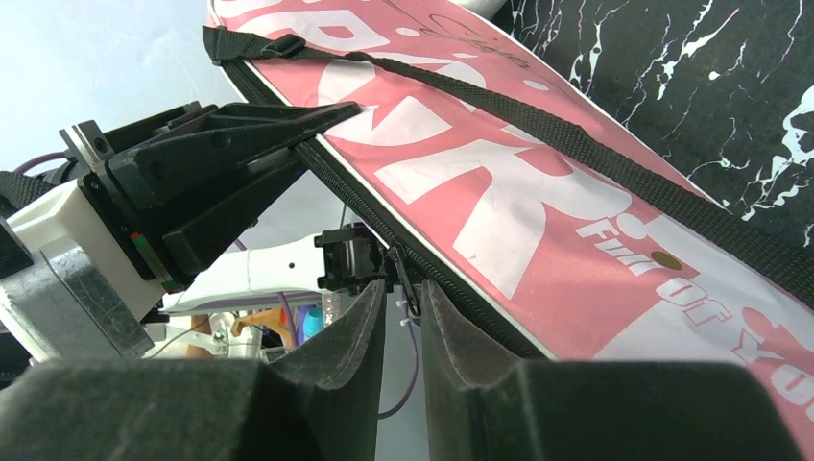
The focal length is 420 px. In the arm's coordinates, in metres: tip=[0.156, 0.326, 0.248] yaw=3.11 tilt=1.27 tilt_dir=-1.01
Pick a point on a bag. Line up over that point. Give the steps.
Bag: at (518, 202)
Going straight down, the gripper lands at: (722, 276)
Gap right in the picture ≈ 0.006 m (as if seen from straight overhead; perspective puts the point's pixel left of the landing spot)
Gap up in the picture ≈ 0.035 m
Picture right, in the arm's axes = (cos(yaw), sin(yaw)) = (cos(3.11), sin(3.11)) = (-1.000, 0.032)
Picture up, in the arm's axes = (-sin(yaw), cos(yaw)) = (-0.032, -1.000)
Move = gap right * picture right + gap up * picture up = 0.006 * (-1.000, 0.032) + 0.035 * (-0.032, -1.000) = (-0.007, -0.035) m
Goal = tip + move = (0.156, 0.326) + (-0.007, -0.035) = (0.149, 0.291) m
Length of the move = sqrt((-0.007)^2 + (-0.035)^2) = 0.036 m
Lined up already (within 0.02 m)? 0.036 >= 0.02, so no
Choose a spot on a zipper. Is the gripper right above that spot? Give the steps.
Zipper: at (408, 254)
Going straight down, the gripper lands at: (722, 276)
Gap right in the picture ≈ -0.010 m
Gap up in the picture ≈ 0.014 m
Picture right, in the arm's axes = (cos(yaw), sin(yaw)) = (cos(3.11), sin(3.11)) = (-1.000, 0.032)
Picture up, in the arm's axes = (-sin(yaw), cos(yaw)) = (-0.032, -1.000)
Move = gap right * picture right + gap up * picture up = -0.010 * (-1.000, 0.032) + 0.014 * (-0.032, -1.000) = (0.010, -0.014) m
Goal = tip + move = (0.156, 0.326) + (0.010, -0.014) = (0.166, 0.312) m
Length of the move = sqrt(0.010^2 + (-0.014)^2) = 0.017 m
Lined up (within 0.02 m)? 0.017 < 0.02, so yes
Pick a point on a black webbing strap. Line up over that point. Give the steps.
Black webbing strap: at (781, 261)
Going straight down, the gripper lands at: (722, 276)
Gap right in the picture ≈ 0.066 m
Gap up in the picture ≈ 0.011 m
Picture right, in the arm's axes = (cos(yaw), sin(yaw)) = (cos(3.11), sin(3.11)) = (-1.000, 0.032)
Picture up, in the arm's axes = (-sin(yaw), cos(yaw)) = (-0.032, -1.000)
Move = gap right * picture right + gap up * picture up = 0.066 * (-1.000, 0.032) + 0.011 * (-0.032, -1.000) = (-0.066, -0.009) m
Goal = tip + move = (0.156, 0.326) + (-0.066, -0.009) = (0.090, 0.317) m
Length of the move = sqrt((-0.066)^2 + (-0.009)^2) = 0.067 m
Lined up already (within 0.02 m)? 0.067 >= 0.02, so no
